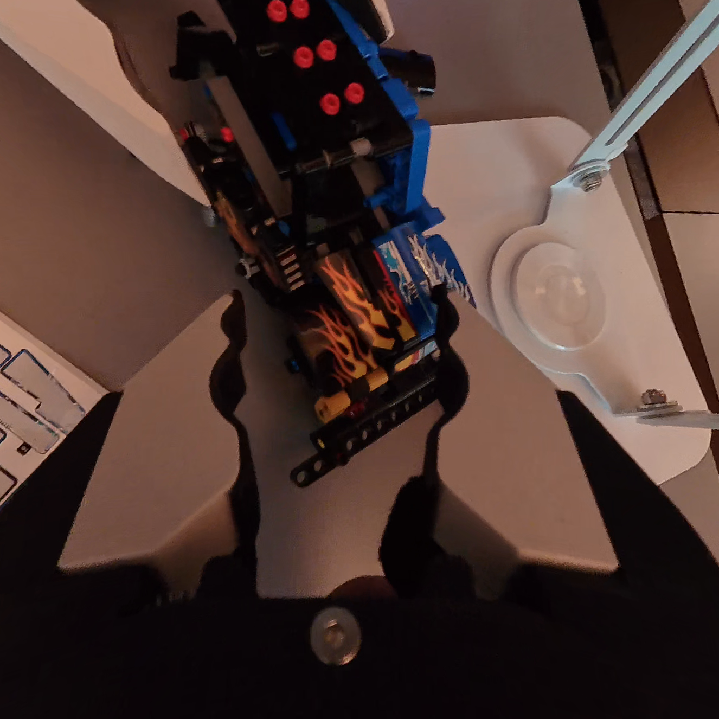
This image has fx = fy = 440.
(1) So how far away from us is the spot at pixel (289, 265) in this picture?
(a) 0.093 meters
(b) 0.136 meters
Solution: (b)
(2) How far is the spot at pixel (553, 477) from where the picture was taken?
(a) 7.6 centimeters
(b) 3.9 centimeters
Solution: (a)
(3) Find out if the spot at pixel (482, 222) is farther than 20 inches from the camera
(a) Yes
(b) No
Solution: (b)
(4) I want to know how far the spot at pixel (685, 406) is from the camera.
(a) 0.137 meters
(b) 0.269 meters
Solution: (b)
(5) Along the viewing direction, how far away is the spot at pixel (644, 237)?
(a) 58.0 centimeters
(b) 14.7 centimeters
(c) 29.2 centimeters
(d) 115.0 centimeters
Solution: (c)
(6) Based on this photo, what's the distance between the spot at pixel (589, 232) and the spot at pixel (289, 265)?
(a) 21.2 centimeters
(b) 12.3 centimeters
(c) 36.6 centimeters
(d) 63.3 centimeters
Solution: (a)
